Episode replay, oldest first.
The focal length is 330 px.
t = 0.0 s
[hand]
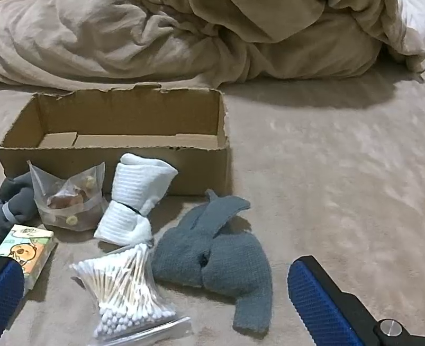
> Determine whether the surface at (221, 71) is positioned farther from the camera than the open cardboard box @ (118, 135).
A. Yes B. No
A
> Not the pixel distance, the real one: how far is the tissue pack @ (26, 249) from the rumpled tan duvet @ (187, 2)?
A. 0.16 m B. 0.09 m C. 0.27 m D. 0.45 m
D
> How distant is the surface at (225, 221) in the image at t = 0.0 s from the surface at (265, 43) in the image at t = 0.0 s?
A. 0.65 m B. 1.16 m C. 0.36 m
C
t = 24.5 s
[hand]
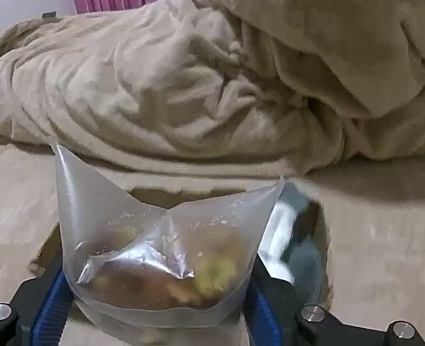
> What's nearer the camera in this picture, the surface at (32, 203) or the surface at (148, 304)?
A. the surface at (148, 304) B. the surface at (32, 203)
A
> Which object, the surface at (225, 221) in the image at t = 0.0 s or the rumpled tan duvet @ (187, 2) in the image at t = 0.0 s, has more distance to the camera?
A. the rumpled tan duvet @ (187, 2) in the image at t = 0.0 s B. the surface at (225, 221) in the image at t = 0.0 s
A
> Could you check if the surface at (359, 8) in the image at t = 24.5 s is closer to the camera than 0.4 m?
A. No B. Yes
B
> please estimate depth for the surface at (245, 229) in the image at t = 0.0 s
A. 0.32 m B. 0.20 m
A
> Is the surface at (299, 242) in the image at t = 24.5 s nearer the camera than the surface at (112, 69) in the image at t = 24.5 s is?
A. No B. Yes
B
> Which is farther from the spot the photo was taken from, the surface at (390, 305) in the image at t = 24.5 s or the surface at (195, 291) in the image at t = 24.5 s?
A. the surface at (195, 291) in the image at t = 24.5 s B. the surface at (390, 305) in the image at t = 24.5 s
B
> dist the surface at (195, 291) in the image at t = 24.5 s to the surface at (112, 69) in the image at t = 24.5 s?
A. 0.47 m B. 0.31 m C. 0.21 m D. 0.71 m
A
